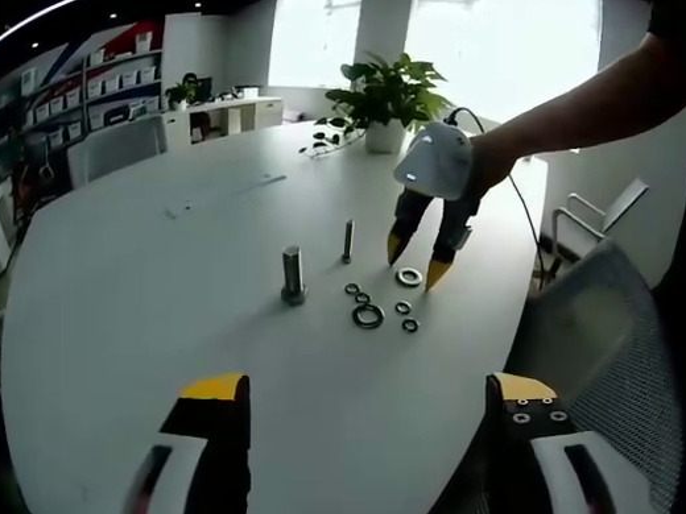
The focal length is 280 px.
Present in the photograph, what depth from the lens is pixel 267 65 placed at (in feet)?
11.126

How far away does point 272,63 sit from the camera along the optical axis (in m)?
3.327

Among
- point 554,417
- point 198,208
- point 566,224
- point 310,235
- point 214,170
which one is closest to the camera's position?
point 554,417

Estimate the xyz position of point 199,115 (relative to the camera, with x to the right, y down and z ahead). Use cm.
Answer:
(-199.3, -192.9, 311.1)

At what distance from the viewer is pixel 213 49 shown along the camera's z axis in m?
3.678

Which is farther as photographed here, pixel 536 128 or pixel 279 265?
pixel 279 265

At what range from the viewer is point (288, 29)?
289.8 centimetres

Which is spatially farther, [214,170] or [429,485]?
[214,170]

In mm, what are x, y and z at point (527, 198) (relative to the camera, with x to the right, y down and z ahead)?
(568, -184, 717)

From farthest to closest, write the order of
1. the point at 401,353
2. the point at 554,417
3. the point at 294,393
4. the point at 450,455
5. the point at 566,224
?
1. the point at 566,224
2. the point at 401,353
3. the point at 294,393
4. the point at 450,455
5. the point at 554,417

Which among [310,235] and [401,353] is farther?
[310,235]

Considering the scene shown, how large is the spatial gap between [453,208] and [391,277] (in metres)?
0.127

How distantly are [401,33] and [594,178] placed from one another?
225.6 centimetres

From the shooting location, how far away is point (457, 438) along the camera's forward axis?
0.190 m

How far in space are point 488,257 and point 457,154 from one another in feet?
0.848

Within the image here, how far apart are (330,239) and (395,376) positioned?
0.245 metres

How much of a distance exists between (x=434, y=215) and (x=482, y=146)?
26.6 centimetres

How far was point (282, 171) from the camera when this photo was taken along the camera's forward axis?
2.245 ft

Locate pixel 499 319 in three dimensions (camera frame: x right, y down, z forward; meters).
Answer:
(0.197, 0.080, 0.308)

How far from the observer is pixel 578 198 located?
1298 millimetres

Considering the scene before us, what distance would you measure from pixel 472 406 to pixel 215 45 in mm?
5892

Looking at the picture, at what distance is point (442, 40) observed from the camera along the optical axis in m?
1.907

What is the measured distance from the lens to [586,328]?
0.212 m
